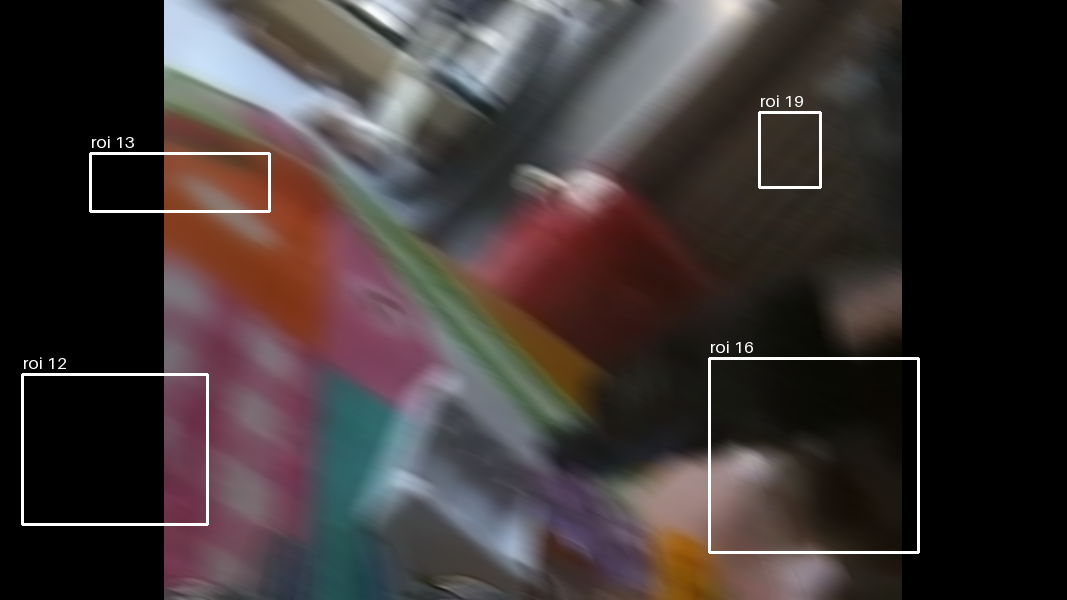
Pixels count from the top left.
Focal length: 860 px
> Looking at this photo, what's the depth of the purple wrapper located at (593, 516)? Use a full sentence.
The depth at the purple wrapper located at (593, 516) is 0.31 m.
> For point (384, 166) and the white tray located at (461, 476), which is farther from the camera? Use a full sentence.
Comparing the white tray located at (461, 476) and point (384, 166), the more distant object is point (384, 166).
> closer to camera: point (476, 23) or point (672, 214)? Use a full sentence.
Between point (476, 23) and point (672, 214), the lens is nearest to point (672, 214).
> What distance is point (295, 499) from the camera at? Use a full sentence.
The camera is separated from point (295, 499) by 0.20 m.
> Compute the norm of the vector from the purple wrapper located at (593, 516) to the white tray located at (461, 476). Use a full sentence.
The real-world distance between the purple wrapper located at (593, 516) and the white tray located at (461, 476) is approximately 0.09 m.
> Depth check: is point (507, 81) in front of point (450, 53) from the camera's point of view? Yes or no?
Yes
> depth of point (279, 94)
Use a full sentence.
The estimated depth of point (279, 94) from the camera is 2.14 m.
